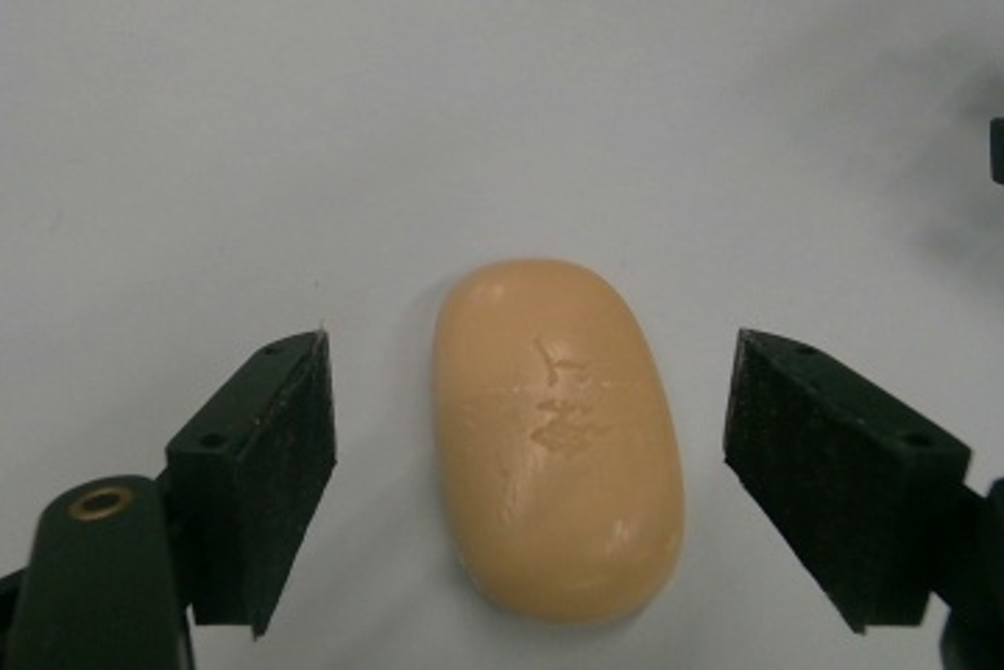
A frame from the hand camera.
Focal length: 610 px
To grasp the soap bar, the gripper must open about 0.05 meters.
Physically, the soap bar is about 0.09 meters in length.
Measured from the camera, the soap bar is 0.13 meters away.
